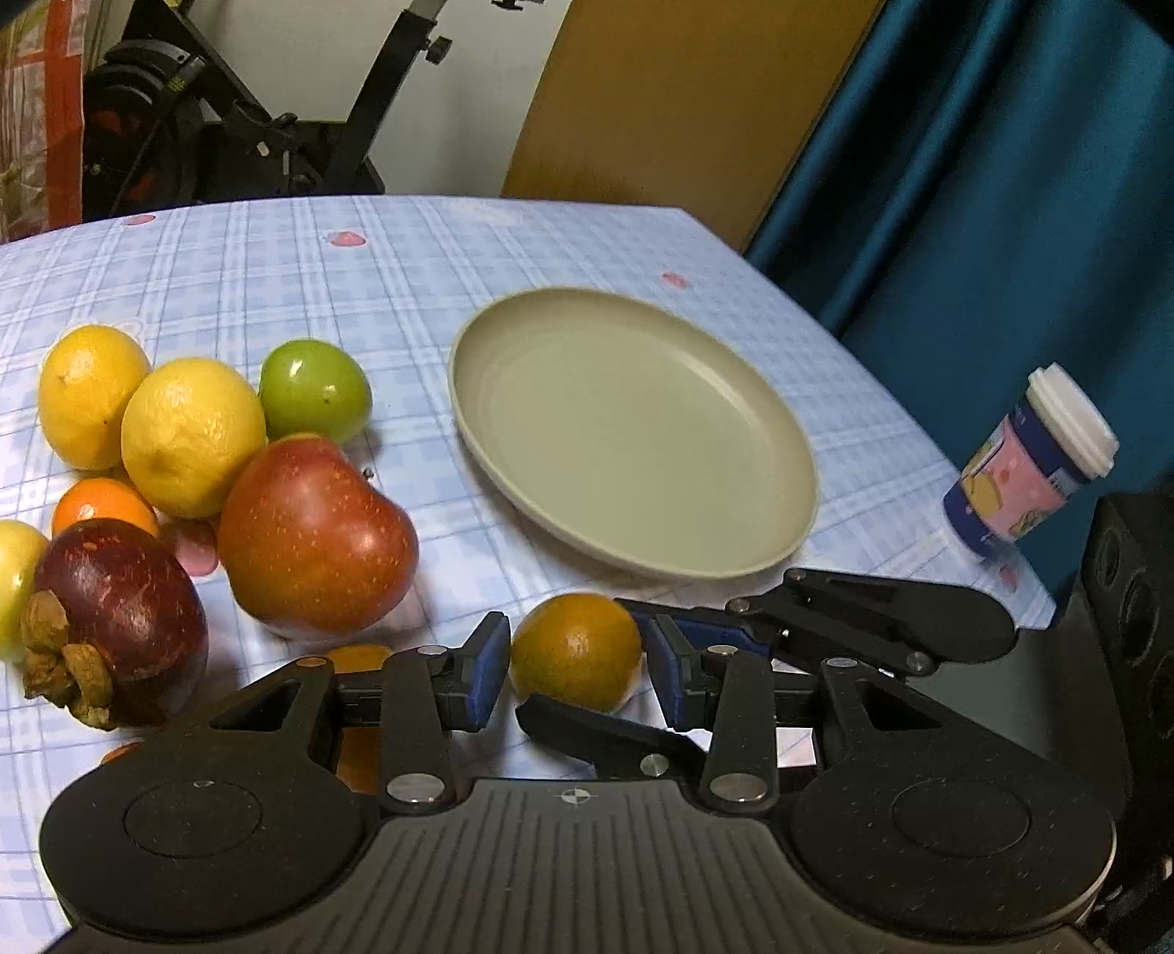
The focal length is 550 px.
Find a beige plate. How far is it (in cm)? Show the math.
Position in the image: (621, 425)
Edges: (461, 331), (802, 539)
Size in the image = √((802 - 461)² + (539 - 331)²) = 399 px
True size ≈ 18.8 cm
Distance = focal length · true size / size in the image = 550 · 18.8 / 399 = 25.9 cm
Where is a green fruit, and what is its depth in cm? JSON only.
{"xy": [315, 389], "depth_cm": 17.9}
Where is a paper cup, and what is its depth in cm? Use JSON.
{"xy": [1029, 492], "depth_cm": 26.6}
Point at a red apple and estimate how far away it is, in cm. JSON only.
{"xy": [320, 555], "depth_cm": 13.0}
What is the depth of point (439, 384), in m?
0.257
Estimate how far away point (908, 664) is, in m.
0.129
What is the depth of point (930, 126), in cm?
39.8
